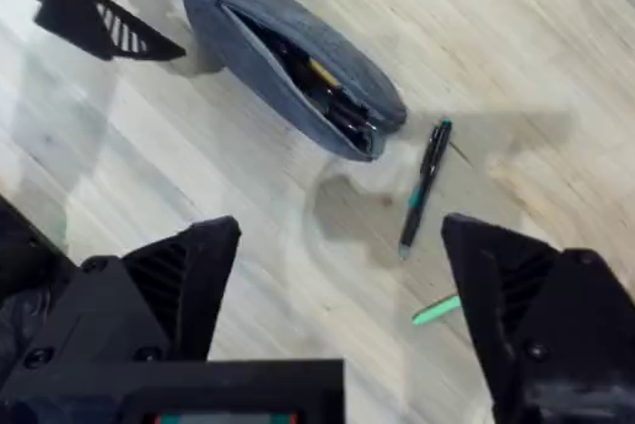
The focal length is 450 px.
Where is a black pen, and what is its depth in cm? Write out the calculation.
Pixel: (439, 137)
Opposite edges: (400, 256), (446, 119)
Size in pixels = √((446 - 400)² + (256 - 119)²) = 145 px
Physical size ≈ 14.3 cm
Depth = focal length · physical size / size in pixels = 450 · 14.3 / 145 = 44.4 cm
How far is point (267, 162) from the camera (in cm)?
46.1
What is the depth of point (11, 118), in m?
0.488
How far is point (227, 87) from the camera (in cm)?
45.6
